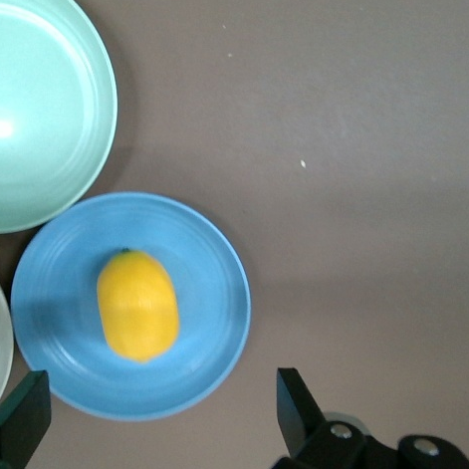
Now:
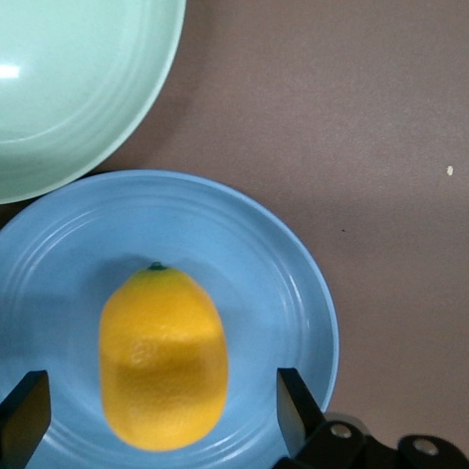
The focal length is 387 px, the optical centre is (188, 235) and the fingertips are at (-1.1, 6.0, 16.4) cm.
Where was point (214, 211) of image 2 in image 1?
[159, 213]
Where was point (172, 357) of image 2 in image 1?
[141, 298]
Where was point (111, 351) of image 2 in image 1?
[105, 302]
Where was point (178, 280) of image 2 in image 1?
[139, 255]
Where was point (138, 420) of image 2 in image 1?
[126, 339]
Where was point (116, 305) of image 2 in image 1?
[104, 275]
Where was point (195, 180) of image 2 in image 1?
[143, 196]
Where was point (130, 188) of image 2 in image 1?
[104, 206]
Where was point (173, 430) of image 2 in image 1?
[149, 343]
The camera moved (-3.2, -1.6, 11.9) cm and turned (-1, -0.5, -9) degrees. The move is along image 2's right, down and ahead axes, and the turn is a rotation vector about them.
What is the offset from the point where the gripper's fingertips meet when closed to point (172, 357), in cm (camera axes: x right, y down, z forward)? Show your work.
Match in image 1: (141, 298)
Lens distortion: small
Without the rotation = (141, 298) rotated by (1, 0.5, 9) degrees = (136, 283)
Disparity in y = 283 - 357 = -74 px
Pixels from centre = 283 - 235 = 48 px
Depth = (focal length · move down - pixels from centre · move ahead) / disparity = (387 · (-1.6) - 48 · 11.9) / (-74) = (-619.2 - 571.2) / (-74) = -1190.4 / (-74) = 16.1 cm
Right of the camera = (x - centre x) · depth / focal length = (172 - 188) · 16.1 / 387 = -0.7 cm
Down from the camera = (y - centre y) · depth / focal length = (357 - 235) · 16.1 / 387 = 5.1 cm
Offset = (right, down, depth) - fingertips = (-0.7, 5.1, 16.1) - (-1.1, 6.0, 16.4) = (0.4, -0.9, -0.3) cm
If I closed now, would that point be between the fingertips? yes
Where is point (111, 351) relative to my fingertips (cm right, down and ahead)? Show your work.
Match in image 1: (105, 302)
Lens distortion: small
Without the rotation = (105, 302) rotated by (1, 0.5, 9) degrees = (100, 282)
Disparity in y = 282 - 351 = -69 px
Pixels from centre = 282 - 235 = 47 px
Depth = (focal length · move down - pixels from centre · move ahead) / disparity = (387 · (-1.6) - 47 · 11.9) / (-69) = (-619.2 - 559.3) / (-69) = -1178.5 / (-69) = 17.1 cm
Right of the camera = (x - centre x) · depth / focal length = (111 - 188) · 17.1 / 387 = -3.4 cm
Down from the camera = (y - centre y) · depth / focal length = (351 - 235) · 17.1 / 387 = 5.1 cm
Offset = (right, down, depth) - fingertips = (-3.4, 5.1, 17.1) - (-1.1, 6.0, 16.4) = (-2.3, -0.9, 0.7) cm
If I closed now, would that point be between the fingertips? maybe
